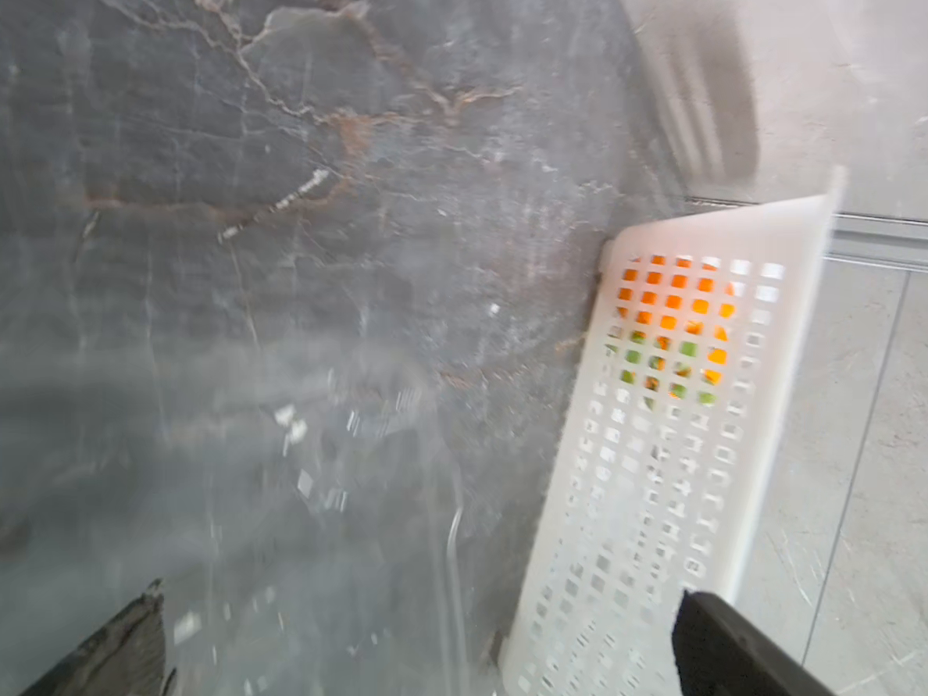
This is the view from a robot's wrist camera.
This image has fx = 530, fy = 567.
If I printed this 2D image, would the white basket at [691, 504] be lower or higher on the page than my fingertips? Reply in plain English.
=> In the 2D image, the white basket at [691, 504] appears higher than the fingertips.
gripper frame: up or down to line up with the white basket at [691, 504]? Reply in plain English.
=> For pointing at the white basket at [691, 504], the required vertical shift in the gripper frame is down.
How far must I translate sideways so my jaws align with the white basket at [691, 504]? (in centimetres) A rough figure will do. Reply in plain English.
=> Centering the tool tip on the white basket at [691, 504] calls for a sideways translation of 13 cm right.
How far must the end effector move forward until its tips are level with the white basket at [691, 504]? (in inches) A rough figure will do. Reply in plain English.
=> To be level with the white basket at [691, 504], the gripper must still advance 5 in.
